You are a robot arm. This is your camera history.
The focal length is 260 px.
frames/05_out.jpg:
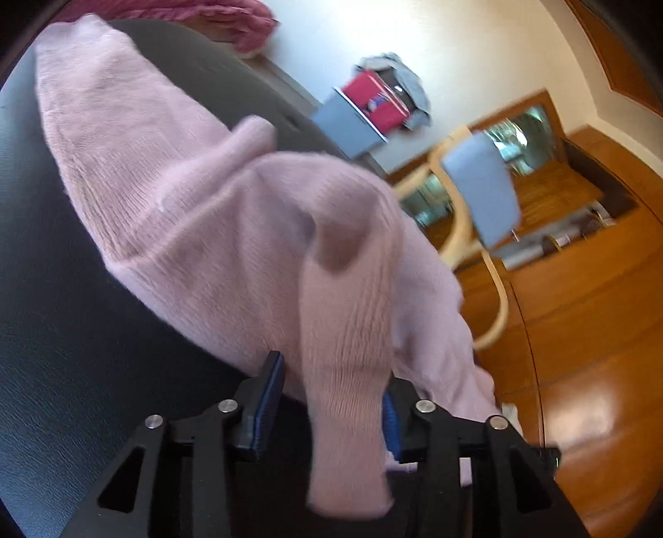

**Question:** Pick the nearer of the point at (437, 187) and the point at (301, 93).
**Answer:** The point at (301, 93).

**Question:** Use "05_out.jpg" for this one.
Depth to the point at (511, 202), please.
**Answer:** Roughly 69cm.

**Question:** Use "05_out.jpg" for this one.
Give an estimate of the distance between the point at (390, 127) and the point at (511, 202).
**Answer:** Roughly 124cm.

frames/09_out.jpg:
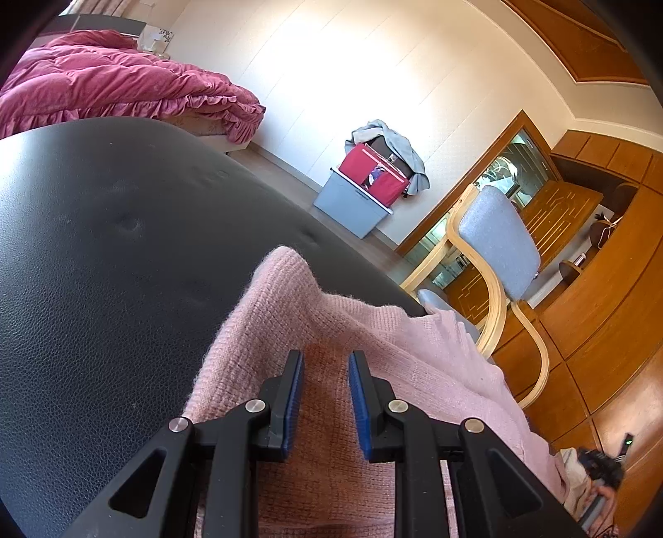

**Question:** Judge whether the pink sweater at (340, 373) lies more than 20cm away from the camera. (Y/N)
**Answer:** N.

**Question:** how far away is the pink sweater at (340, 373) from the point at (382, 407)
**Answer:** Roughly 7cm.

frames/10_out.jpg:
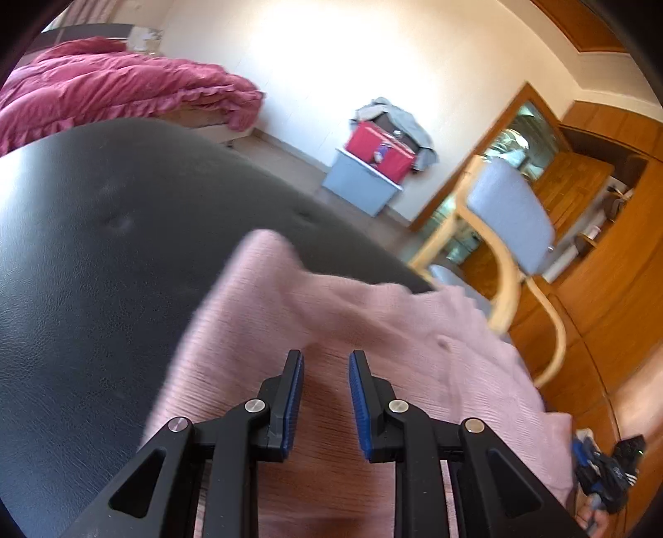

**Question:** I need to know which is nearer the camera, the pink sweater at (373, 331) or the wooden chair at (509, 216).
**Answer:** The pink sweater.

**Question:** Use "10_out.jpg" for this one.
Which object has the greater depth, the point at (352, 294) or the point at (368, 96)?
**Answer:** The point at (368, 96).

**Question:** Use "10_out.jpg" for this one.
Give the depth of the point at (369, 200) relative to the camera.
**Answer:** Roughly 185cm.

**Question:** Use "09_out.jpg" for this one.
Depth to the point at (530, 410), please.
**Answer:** Roughly 86cm.

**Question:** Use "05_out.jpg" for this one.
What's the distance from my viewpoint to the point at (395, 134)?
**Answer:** Roughly 189cm.

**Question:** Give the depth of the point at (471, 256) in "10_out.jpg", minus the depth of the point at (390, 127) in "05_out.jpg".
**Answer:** 91cm.

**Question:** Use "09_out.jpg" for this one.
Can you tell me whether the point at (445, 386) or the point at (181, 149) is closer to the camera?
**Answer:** The point at (445, 386).

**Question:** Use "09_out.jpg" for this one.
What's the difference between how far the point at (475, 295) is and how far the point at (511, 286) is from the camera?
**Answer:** Roughly 138cm.

